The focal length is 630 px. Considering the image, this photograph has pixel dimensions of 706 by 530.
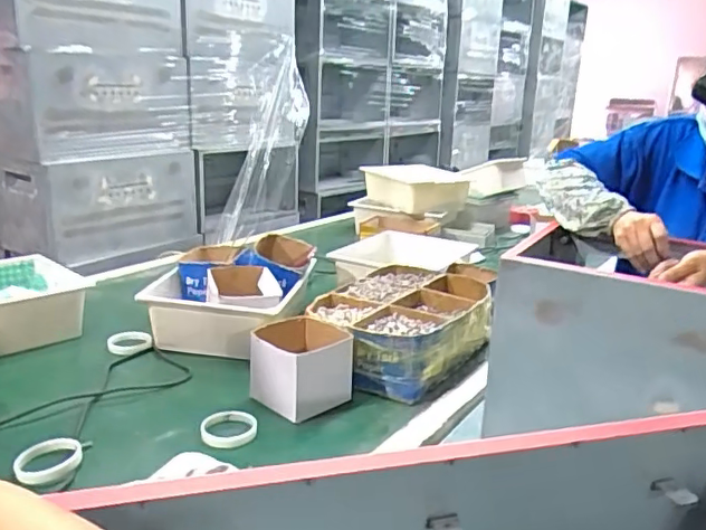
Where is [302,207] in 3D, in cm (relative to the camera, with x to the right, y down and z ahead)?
(-22.5, -25.5, 281.7)

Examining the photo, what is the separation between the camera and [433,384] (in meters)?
1.143

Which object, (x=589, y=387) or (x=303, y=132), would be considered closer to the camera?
(x=589, y=387)

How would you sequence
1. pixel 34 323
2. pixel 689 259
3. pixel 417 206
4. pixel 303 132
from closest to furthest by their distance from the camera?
pixel 689 259, pixel 34 323, pixel 417 206, pixel 303 132

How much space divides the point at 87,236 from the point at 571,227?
4.391 feet

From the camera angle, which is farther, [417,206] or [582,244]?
[417,206]

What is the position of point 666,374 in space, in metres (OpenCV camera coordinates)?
(0.414, 0.144, 0.822)

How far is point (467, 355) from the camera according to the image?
4.095 feet

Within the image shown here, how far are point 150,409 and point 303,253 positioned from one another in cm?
52.2

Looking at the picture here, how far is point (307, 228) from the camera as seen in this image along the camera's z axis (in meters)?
2.259

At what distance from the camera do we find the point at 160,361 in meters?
1.232

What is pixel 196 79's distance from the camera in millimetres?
2282

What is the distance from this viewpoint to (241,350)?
1225 millimetres

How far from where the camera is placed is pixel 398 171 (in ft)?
7.475

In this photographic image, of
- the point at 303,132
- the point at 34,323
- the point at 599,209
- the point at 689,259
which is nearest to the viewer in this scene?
the point at 689,259

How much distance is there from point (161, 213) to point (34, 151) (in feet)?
1.368

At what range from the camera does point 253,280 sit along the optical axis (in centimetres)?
134.5

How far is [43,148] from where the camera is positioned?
1.736 metres

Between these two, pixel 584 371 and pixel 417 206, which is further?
pixel 417 206

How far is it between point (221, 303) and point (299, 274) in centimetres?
19.0

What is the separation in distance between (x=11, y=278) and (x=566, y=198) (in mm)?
1136

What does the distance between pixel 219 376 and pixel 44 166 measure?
3.127 feet

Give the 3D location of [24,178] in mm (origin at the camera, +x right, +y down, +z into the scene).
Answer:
(-933, -245, 1820)
